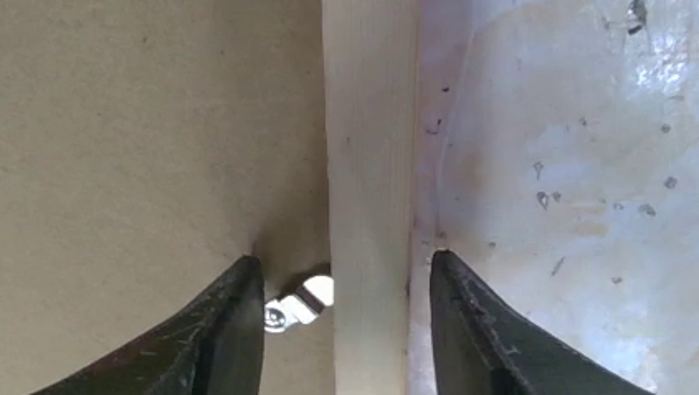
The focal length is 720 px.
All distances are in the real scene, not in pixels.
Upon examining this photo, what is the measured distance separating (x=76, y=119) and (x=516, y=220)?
0.093 meters

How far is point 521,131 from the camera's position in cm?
13.8

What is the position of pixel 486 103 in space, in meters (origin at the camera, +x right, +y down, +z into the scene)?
(0.026, -0.018, 0.135)

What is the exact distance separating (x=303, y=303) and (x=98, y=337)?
0.056m

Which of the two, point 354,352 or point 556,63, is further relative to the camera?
point 354,352

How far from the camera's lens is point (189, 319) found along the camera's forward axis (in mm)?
106

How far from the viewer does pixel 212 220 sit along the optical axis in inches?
6.19

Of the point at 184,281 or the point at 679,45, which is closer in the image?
the point at 679,45

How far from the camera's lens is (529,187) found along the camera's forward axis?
14.4 cm

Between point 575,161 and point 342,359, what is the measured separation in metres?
0.071

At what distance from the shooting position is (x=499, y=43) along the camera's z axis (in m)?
0.129

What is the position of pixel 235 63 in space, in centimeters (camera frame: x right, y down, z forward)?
(-2.2, -2.6, 13.6)

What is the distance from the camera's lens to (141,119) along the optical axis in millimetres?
145

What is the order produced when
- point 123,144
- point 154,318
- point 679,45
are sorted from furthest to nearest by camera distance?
1. point 154,318
2. point 123,144
3. point 679,45

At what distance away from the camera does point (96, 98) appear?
5.66 inches

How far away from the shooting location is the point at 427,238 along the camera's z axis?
0.504ft

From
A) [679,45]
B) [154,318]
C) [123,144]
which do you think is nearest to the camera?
[679,45]

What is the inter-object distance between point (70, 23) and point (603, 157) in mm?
106

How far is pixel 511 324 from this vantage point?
10.3 cm

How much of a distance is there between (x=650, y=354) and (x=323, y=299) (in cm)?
7.6

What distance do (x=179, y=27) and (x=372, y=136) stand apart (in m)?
0.042

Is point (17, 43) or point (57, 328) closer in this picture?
point (17, 43)

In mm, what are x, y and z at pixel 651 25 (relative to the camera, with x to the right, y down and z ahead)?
(53, -30, 123)
